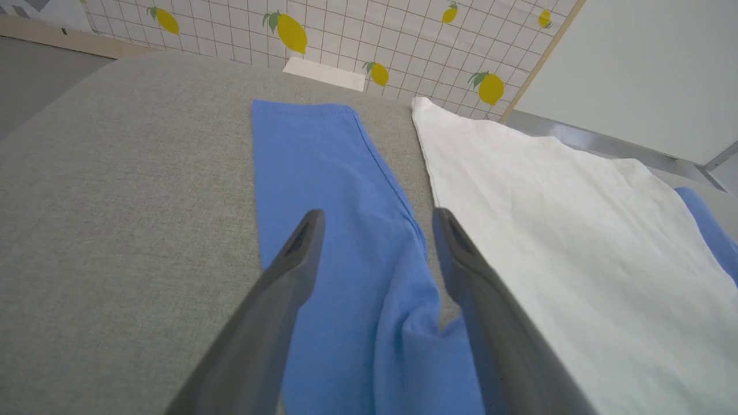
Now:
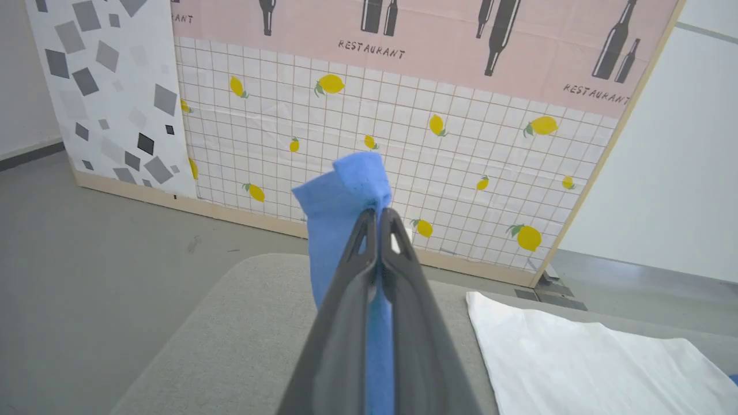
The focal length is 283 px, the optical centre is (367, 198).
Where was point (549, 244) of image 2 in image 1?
[510, 97]
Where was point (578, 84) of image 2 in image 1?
out of view
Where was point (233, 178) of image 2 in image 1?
[132, 1]
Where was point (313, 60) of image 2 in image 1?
out of view
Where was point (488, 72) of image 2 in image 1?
out of view
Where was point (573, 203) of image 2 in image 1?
[545, 47]
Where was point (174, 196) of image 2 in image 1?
[62, 30]
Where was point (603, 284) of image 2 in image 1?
hidden
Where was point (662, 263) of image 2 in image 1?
[610, 131]
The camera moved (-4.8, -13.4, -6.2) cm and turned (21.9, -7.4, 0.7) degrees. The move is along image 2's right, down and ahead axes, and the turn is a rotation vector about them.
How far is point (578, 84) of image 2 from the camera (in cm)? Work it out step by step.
Match in image 1: out of view, so can't triangulate
Depth ~ 69.5 cm
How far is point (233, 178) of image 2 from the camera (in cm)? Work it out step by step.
Match in image 1: (132, 1)
Lens distortion: too large to triangulate
Depth ~ 97.9 cm
